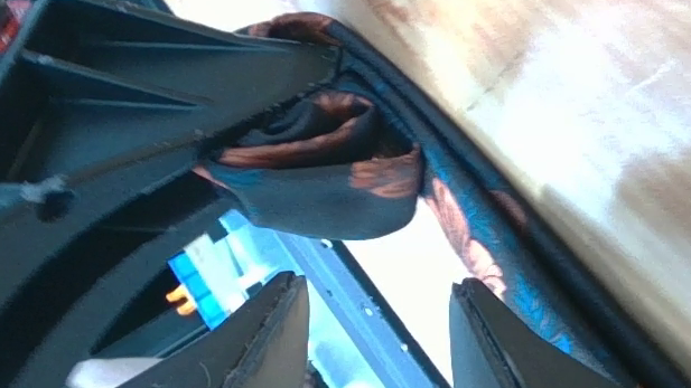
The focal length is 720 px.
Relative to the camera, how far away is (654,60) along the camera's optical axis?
0.323 feet

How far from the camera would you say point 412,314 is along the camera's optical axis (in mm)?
317

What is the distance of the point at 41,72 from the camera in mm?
183

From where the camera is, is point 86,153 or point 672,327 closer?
point 672,327

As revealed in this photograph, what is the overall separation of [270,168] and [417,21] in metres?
0.050

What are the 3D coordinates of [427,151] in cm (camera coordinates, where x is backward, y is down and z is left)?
(-17.4, -1.0, -2.0)

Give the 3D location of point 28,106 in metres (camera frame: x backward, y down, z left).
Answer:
(-0.184, -0.022, 0.079)

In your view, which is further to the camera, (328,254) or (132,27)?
(328,254)

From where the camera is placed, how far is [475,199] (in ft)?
0.538

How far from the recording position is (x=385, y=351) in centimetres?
40.9

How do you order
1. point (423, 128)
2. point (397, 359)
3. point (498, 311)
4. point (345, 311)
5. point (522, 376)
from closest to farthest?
1. point (522, 376)
2. point (498, 311)
3. point (423, 128)
4. point (397, 359)
5. point (345, 311)

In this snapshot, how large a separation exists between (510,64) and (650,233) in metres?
0.039

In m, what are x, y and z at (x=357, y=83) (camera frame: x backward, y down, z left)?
(-0.188, -0.029, -0.003)

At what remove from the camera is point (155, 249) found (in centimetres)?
19.9

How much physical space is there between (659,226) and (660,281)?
14 millimetres

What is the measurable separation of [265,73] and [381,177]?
1.62 inches

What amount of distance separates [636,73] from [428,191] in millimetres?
86

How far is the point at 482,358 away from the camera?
0.097 m

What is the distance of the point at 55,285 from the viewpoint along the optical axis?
18.6 cm

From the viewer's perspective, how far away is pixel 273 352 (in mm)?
107

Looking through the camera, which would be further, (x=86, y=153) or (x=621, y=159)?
(x=86, y=153)

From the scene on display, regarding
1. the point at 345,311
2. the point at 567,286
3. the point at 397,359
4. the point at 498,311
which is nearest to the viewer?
the point at 498,311

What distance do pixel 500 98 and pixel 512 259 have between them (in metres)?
0.037
